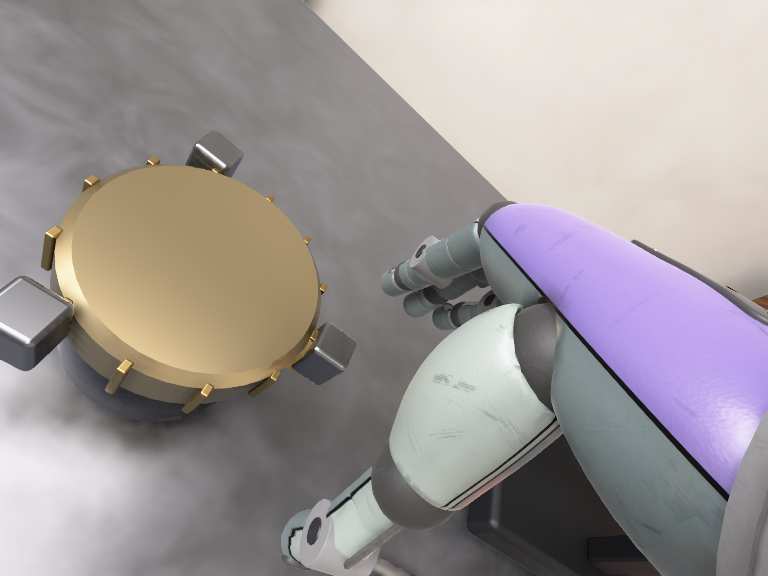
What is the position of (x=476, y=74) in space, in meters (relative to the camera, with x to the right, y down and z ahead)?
(0.271, -0.627, 1.238)

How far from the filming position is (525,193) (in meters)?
1.448

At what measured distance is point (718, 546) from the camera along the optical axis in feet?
0.153

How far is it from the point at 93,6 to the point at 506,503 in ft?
1.748

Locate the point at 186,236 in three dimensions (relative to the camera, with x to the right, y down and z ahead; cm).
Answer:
(-9.5, -2.5, 20.3)

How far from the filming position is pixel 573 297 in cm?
7.6

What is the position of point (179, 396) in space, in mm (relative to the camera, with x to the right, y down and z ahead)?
(-91, 48, 187)

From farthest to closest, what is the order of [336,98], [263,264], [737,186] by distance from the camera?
[737,186] → [336,98] → [263,264]

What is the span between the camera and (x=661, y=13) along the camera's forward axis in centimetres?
103.6

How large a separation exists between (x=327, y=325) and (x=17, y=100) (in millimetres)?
262

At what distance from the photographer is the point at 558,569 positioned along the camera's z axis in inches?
13.50

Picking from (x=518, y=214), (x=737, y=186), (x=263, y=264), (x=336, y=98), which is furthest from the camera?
(x=737, y=186)

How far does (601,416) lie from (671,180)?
1535 mm

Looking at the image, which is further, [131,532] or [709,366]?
[131,532]

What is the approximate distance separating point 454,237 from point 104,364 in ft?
0.493

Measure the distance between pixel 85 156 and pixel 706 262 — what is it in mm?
1742

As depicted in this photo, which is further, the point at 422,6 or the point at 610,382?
the point at 422,6

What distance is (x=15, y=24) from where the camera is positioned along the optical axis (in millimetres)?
304

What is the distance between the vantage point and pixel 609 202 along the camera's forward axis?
1.391 m

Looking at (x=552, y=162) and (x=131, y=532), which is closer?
(x=131, y=532)

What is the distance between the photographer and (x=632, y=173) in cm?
130.9

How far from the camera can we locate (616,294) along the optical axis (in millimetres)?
70

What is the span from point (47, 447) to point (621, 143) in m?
1.460
